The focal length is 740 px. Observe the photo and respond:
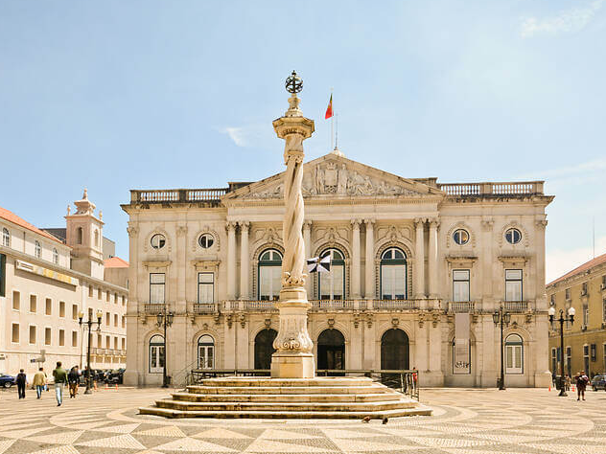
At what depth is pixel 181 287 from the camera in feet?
175

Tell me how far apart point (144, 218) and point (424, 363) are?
2242 centimetres

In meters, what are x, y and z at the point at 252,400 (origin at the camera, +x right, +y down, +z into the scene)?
(-1.44, 4.97, 21.19)

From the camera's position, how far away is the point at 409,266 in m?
51.0

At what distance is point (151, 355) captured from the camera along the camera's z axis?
53.4 meters

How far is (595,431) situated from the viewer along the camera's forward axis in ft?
60.0

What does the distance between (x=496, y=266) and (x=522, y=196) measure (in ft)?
16.7

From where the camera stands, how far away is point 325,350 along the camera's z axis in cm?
5074

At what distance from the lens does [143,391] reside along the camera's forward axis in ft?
144

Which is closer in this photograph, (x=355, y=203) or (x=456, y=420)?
(x=456, y=420)

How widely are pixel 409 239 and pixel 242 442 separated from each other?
121ft

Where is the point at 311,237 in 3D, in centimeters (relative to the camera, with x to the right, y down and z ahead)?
(57, 71, 5184)

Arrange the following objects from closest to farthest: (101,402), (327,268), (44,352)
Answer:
(101,402) < (327,268) < (44,352)

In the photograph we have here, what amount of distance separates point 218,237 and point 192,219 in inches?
90.5

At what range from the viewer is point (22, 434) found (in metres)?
17.5

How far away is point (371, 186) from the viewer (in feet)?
168

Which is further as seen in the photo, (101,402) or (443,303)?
(443,303)

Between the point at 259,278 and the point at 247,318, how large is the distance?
10.1 feet

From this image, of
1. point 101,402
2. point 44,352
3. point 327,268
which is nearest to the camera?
point 101,402

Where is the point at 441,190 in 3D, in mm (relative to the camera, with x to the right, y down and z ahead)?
(9512, -2533, 50716)

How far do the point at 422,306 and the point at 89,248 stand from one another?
4353cm

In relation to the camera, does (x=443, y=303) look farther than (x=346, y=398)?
Yes

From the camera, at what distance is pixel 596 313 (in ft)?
208
